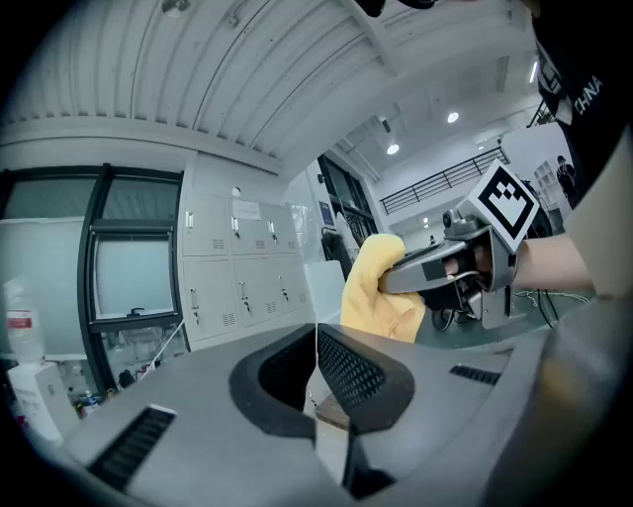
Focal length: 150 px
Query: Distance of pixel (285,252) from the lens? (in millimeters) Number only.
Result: 1235
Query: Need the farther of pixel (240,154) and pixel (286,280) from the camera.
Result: pixel (240,154)
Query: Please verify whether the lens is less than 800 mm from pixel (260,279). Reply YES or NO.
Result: NO.
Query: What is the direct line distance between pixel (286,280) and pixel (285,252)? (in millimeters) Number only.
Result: 240
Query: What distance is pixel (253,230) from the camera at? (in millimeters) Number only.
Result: 1073
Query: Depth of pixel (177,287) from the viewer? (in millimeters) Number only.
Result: 683
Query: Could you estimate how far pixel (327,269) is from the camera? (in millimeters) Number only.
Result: 1487
